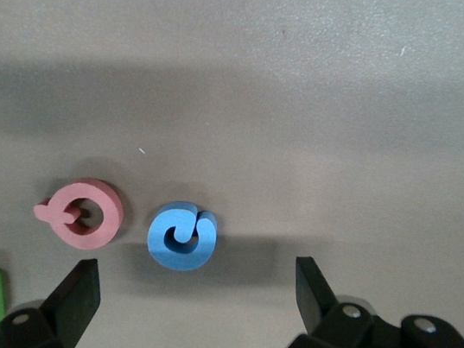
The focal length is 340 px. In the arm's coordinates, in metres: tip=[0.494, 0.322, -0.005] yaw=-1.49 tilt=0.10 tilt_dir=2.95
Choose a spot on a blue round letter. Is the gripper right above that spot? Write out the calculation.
Blue round letter: at (183, 237)
Spot straight below the gripper: (197, 263)
Error right in the image ≈ -0.004 m
Error up in the image ≈ 0.019 m
Image right, in the arm's axes = (cos(yaw), sin(yaw)) = (cos(-1.49), sin(-1.49)) = (0.081, -0.997)
Image up, in the arm's axes = (-sin(yaw), cos(yaw)) = (0.997, 0.081)
Move = error right * image right + error up * image up = -0.004 * (0.081, -0.997) + 0.019 * (0.997, 0.081) = (0.019, 0.006) m
Goal = tip + move = (0.494, 0.322) + (0.019, 0.006) = (0.513, 0.328) m
Distance to move = sqrt(0.019^2 + 0.006^2) = 0.01992 m
Lined up (within 0.02 m)? 0.01992 < 0.02, so yes
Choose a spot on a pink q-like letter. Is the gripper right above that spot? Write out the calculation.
Pink q-like letter: at (82, 212)
Spot straight below the gripper: (197, 263)
Error right in the image ≈ -0.054 m
Error up in the image ≈ 0.027 m
Image right, in the arm's axes = (cos(yaw), sin(yaw)) = (cos(-1.49), sin(-1.49)) = (0.081, -0.997)
Image up, in the arm's axes = (-sin(yaw), cos(yaw)) = (0.997, 0.081)
Move = error right * image right + error up * image up = -0.054 * (0.081, -0.997) + 0.027 * (0.997, 0.081) = (0.023, 0.056) m
Goal = tip + move = (0.494, 0.322) + (0.023, 0.056) = (0.517, 0.378) m
Distance to move = sqrt(0.023^2 + 0.056^2) = 0.061 m
Lined up (within 0.02 m)? 0.061 >= 0.02, so no
